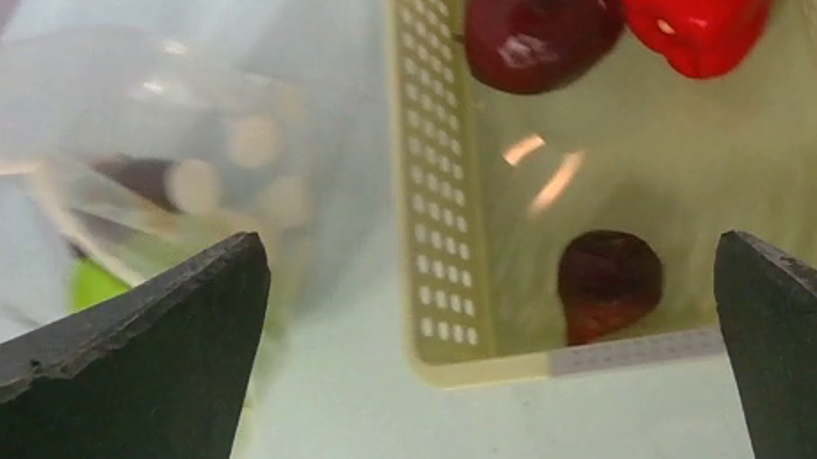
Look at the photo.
### Going from the bottom of the image toward the top, which do you get to later: the small dark red wrinkled fruit at 609,260 or the dark red apple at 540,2?
the dark red apple

### In a top-to-bottom list of what's in the photo, would the dark red apple be placed after the small dark red wrinkled fruit at 609,260?
no

